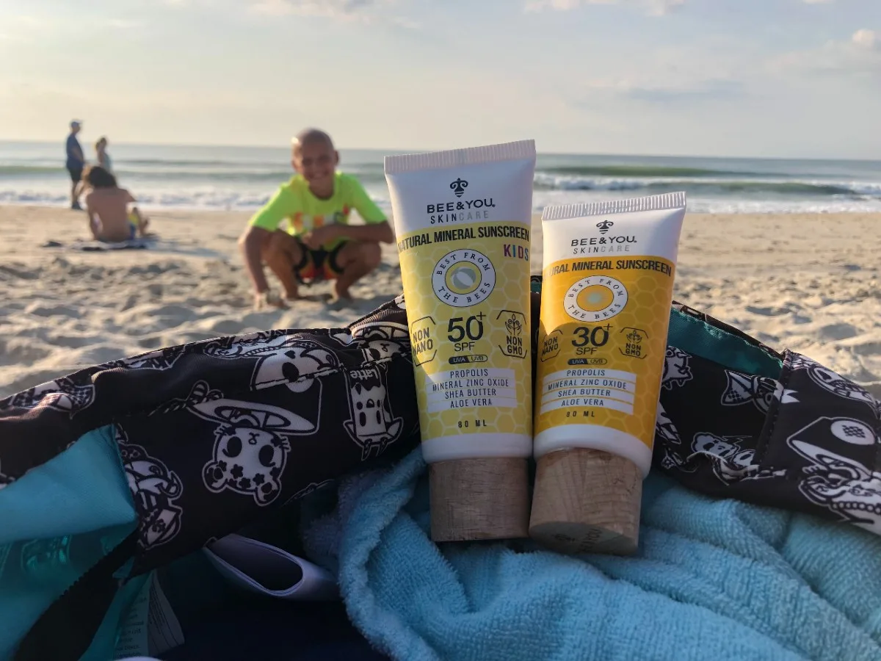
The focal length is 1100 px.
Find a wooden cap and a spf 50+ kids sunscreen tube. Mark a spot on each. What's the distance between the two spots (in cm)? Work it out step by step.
Wooden cap: at (586, 502), depth ≈ 36.6 cm
Spf 50+ kids sunscreen tube: at (470, 330), depth ≈ 39.7 cm
Gap in the image plane ≈ 6.9 cm
Depth gap = 39.7 - 36.6 = 3.1 cm
Distance = √(gap in the image plane² + depth gap²) = √(6.9² + 3.1²) = 7.6 cm
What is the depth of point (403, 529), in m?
0.40
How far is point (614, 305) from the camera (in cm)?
39.9
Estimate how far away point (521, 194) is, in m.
0.41
